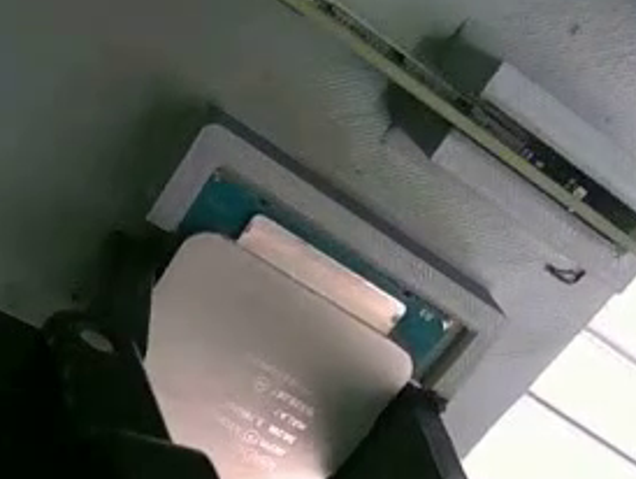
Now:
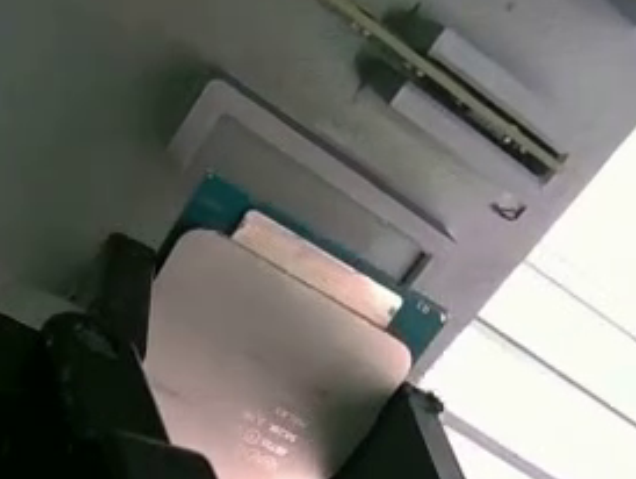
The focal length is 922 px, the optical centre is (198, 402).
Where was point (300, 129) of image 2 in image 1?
[315, 179]
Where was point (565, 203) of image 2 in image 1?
[633, 263]
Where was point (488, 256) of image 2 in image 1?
[542, 329]
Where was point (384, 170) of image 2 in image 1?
[416, 226]
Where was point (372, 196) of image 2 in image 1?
[403, 261]
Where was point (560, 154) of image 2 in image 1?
out of view
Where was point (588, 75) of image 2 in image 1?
out of view
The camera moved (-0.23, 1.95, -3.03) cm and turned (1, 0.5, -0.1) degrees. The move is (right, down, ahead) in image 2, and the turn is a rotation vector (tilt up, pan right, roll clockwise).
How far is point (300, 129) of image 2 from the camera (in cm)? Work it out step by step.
Match in image 1: (315, 179)
Lens distortion: small
Corrected for the turn = (315, 179) rotated by (-1, -0.5, 0.1) degrees = (307, 196)
Shift in y = 196 - 129 = 67 px
Pixels from centre = 196 - 402 = -206 px
Depth = (focal length * move down - pixels from centre * move ahead) / shift = (922 * 1.95 - (-206) * (-3.03)) / 67 = (1797.9 - 624.18) / 67 = 1173.72 / 67 = 17.5 cm
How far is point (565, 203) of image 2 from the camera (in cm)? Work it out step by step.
Match in image 1: (633, 263)
Lens distortion: small
Corrected for the turn = (633, 263) rotated by (-1, -0.5, 0.1) degrees = (622, 281)
Shift in y = 281 - 203 = 78 px
Pixels from centre = 281 - 402 = -121 px
Depth = (focal length * move down - pixels from centre * move ahead) / shift = (922 * 1.95 - (-121) * (-3.03)) / 78 = (1797.9 - 366.63) / 78 = 1431.27 / 78 = 18.3 cm
